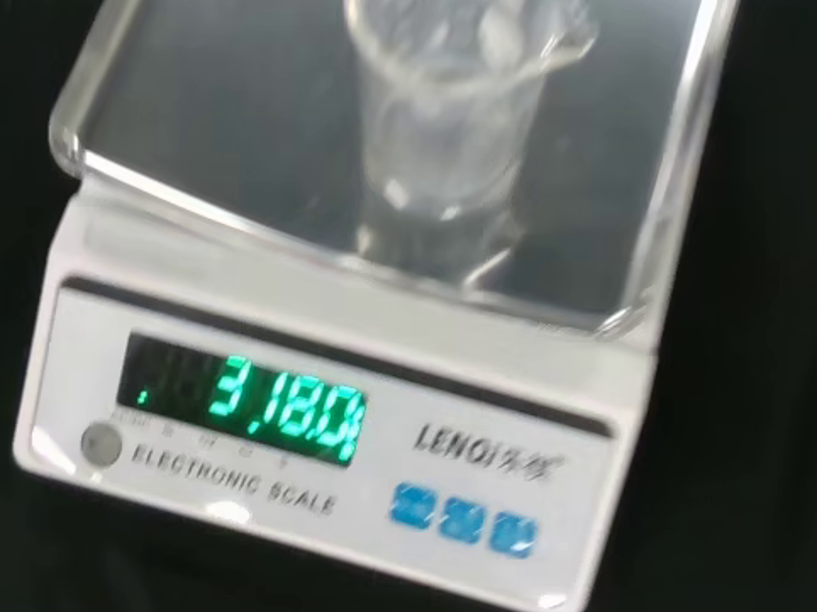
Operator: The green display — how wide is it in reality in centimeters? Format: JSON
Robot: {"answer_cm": 2.6}
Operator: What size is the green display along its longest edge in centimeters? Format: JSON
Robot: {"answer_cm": 7.6}
